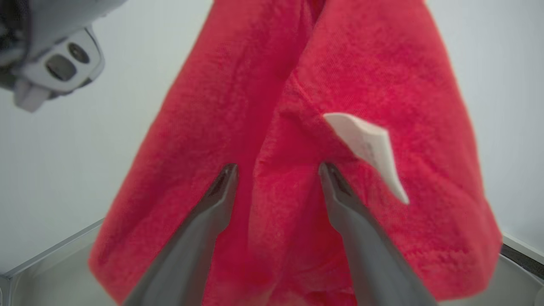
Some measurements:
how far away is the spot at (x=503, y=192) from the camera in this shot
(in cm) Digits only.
41.3
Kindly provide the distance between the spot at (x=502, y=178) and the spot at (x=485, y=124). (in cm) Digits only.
11.8
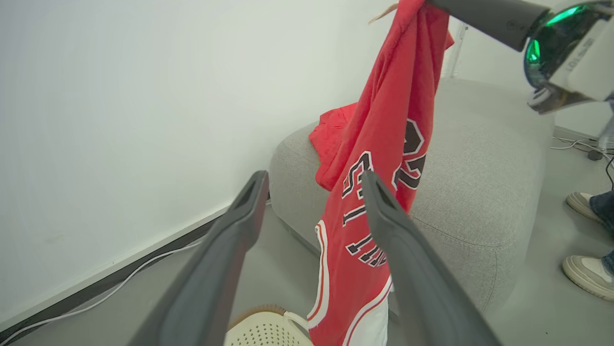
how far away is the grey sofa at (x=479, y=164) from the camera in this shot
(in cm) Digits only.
42.5
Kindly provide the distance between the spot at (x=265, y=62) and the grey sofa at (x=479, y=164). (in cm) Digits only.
53.0
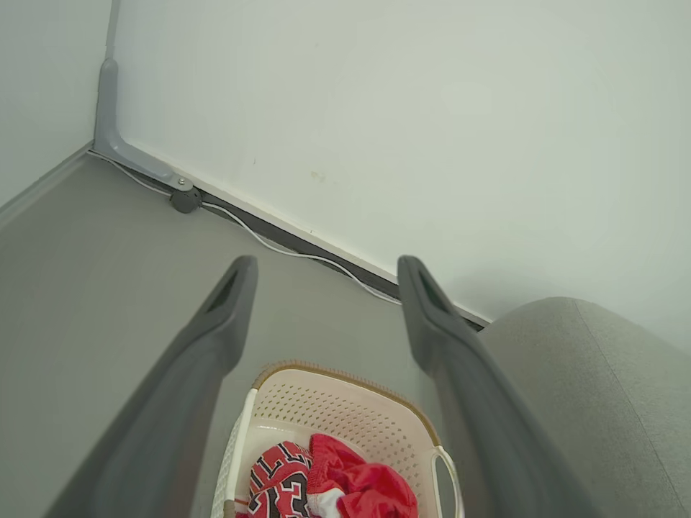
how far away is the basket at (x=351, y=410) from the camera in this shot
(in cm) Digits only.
49.4
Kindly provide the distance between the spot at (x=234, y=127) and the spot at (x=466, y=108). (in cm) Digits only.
38.0
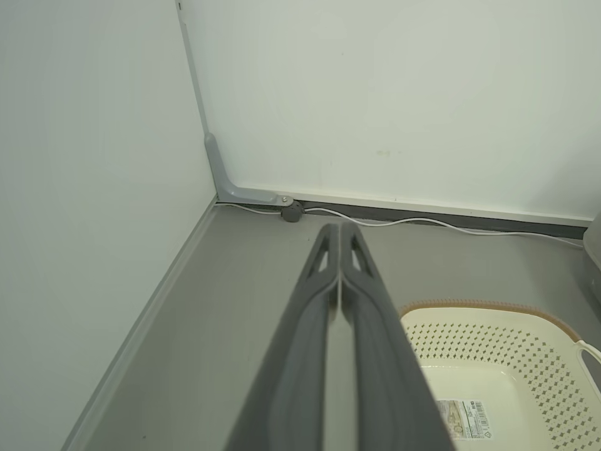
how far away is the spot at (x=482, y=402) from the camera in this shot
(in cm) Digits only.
44.0
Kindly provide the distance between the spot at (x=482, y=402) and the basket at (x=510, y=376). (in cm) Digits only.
6.7
